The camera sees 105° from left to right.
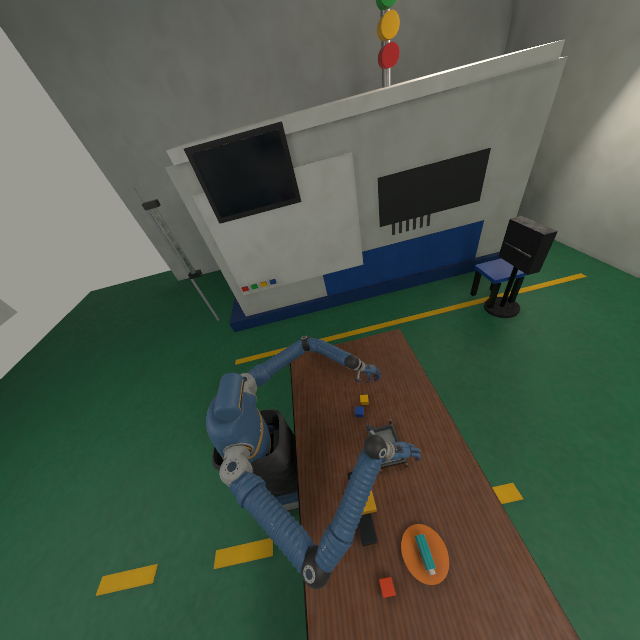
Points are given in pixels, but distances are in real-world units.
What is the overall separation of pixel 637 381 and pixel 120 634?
4.35 metres

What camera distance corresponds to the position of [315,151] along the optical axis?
244.9 cm

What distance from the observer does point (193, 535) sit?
1.94m

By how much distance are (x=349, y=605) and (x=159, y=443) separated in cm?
245.4

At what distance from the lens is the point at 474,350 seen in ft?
8.64

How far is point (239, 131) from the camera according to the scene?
224.8 cm

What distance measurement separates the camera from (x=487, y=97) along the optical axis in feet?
7.76

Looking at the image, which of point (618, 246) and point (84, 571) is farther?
point (618, 246)

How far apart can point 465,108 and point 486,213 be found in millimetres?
1239

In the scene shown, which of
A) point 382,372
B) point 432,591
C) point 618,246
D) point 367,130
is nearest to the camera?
point 432,591

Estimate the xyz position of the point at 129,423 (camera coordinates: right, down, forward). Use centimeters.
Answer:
(-222.9, 121.1, 286.4)

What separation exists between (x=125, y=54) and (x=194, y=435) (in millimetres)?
5006

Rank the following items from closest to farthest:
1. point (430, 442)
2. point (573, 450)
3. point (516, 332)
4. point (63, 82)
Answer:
point (430, 442) → point (573, 450) → point (516, 332) → point (63, 82)

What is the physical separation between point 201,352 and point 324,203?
2618 millimetres

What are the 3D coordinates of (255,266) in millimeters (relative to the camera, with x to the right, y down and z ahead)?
(-825, -684, 3129)

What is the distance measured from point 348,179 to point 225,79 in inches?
109.19

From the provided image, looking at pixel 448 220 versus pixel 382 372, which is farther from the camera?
pixel 448 220

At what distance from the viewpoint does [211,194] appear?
99.34 inches

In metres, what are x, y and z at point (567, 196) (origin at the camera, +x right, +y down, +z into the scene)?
(3.472, -1.732, 3.433)

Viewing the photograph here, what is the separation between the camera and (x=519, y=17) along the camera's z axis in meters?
3.47

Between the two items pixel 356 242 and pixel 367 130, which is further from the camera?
pixel 356 242

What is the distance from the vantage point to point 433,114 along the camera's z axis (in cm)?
239.1

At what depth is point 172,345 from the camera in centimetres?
378.6
